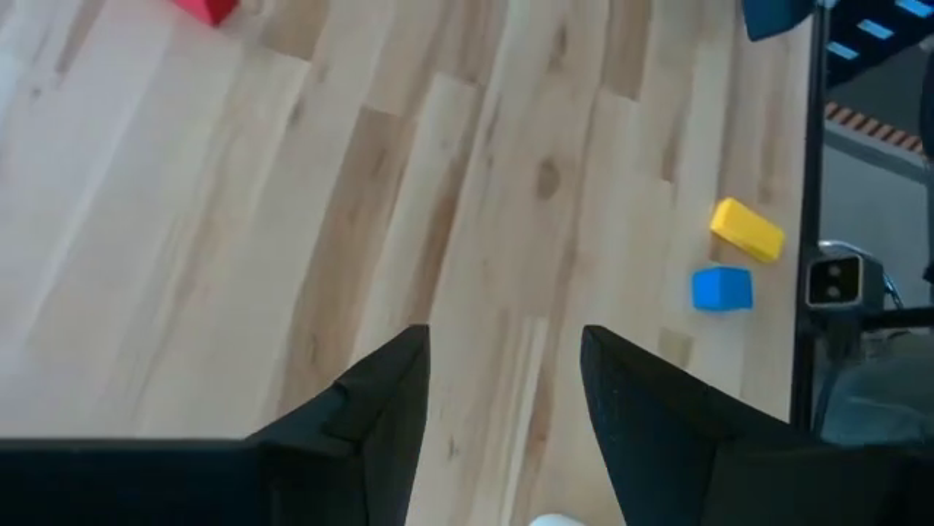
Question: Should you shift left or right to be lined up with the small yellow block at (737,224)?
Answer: Right.

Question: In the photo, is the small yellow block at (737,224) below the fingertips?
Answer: No.

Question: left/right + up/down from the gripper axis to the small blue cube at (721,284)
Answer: Right by 19 cm and down by 8 cm.

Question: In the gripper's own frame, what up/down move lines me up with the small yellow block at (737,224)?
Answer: Down by 5 cm.

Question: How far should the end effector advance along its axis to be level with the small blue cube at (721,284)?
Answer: Around 25 cm.

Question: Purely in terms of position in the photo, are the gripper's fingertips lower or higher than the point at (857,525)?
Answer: Higher.

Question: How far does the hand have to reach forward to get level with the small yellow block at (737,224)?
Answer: Around 30 cm.

